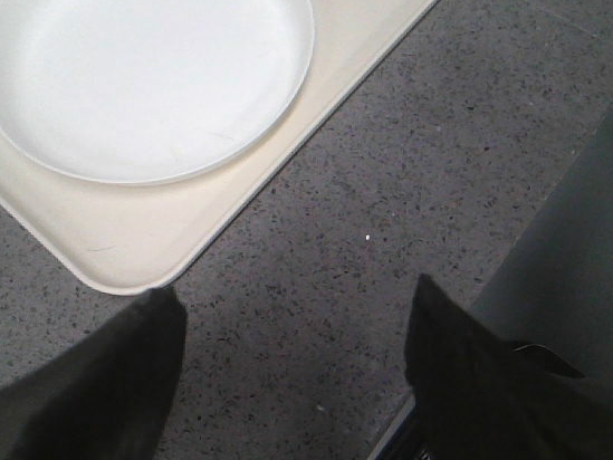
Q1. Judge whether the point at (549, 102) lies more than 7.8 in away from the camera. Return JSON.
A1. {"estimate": true}

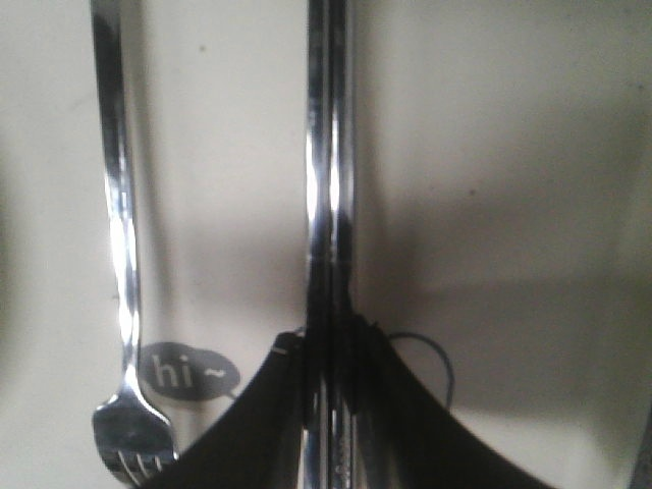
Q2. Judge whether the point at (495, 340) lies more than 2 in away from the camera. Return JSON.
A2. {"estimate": true}

